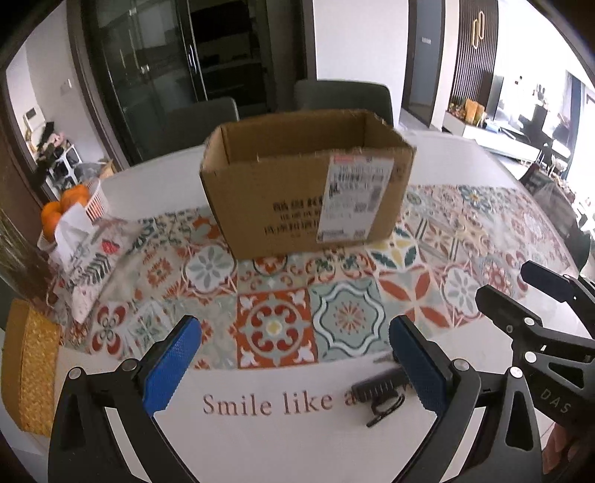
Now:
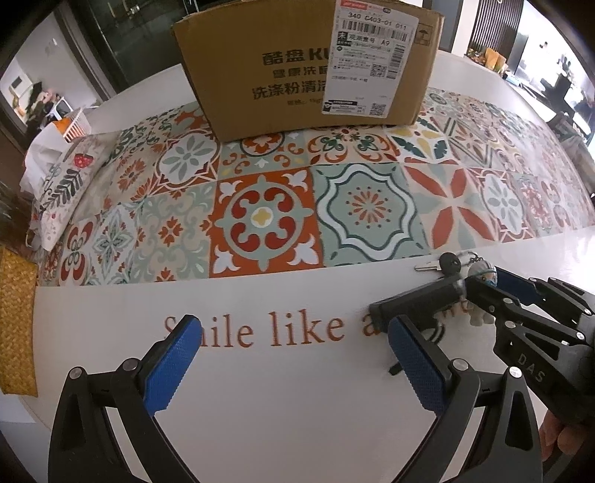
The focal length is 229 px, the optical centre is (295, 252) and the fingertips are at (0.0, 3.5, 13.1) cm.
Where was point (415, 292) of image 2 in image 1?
[381, 375]
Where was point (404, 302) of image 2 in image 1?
[373, 381]
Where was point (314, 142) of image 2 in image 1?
[310, 264]
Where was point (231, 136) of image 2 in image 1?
[246, 257]
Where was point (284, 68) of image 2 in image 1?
[288, 213]
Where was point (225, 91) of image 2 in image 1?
[244, 228]
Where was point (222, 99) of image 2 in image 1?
[241, 233]
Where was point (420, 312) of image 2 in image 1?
[385, 387]
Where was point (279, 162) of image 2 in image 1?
[284, 283]
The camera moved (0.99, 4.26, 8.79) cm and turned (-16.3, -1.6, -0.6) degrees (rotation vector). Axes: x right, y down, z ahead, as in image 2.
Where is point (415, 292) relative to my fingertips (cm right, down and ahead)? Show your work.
In image 1: (381, 375)
Lens distortion: too large to triangulate
Estimated depth ~ 13.8 cm
Right of the camera ~ 8.2 cm
Down from the camera ~ 2.7 cm
From the fingertips = (right, down, depth) - fingertips = (8.2, 2.7, 13.8) - (0.0, 3.5, 13.1) = (8.2, -0.8, 0.7) cm
Between the fingers? no
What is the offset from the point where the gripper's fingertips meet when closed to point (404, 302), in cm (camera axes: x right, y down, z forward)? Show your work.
In image 1: (373, 381)
Lens distortion: too large to triangulate
Estimated depth ~ 13.6 cm
Right of the camera ~ 7.2 cm
Down from the camera ~ 3.3 cm
From the fingertips = (right, down, depth) - fingertips = (7.2, 3.3, 13.6) - (0.0, 3.5, 13.1) = (7.2, -0.2, 0.5) cm
Between the fingers? no
